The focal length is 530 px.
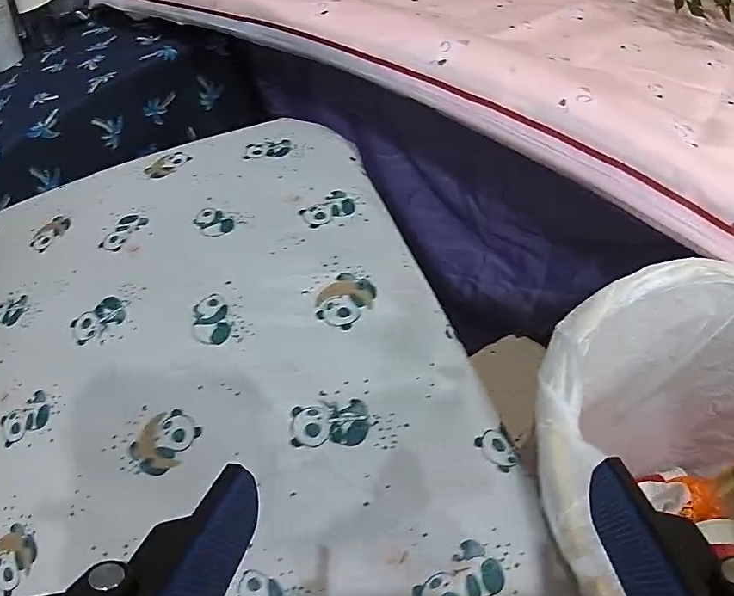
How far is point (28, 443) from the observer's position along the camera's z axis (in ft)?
0.74

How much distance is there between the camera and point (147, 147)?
2.184 ft

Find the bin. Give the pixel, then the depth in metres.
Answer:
[600,359], 0.238 metres

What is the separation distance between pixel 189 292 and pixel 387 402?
0.13 metres

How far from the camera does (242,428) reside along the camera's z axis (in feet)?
0.75

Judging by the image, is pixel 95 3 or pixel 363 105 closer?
pixel 363 105

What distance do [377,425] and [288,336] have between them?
0.217 ft

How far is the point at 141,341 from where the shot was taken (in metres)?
0.26

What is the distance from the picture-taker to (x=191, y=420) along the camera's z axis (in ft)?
0.76

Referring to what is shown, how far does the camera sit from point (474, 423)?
0.23 meters

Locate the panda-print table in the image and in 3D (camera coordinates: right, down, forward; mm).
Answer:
[75, 384], at (-156, 44, 248)

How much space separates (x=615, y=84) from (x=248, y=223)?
11.66 inches

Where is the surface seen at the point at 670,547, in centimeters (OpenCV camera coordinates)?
(5.1, 4.2, 7.2)

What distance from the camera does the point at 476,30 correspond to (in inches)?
17.08

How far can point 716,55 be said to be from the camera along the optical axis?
44.0cm

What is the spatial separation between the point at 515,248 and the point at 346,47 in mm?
336

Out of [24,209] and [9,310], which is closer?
[9,310]

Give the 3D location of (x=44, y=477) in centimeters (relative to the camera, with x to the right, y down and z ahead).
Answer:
(-16.1, 8.4, 21.4)

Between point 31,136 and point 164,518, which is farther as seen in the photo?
point 31,136
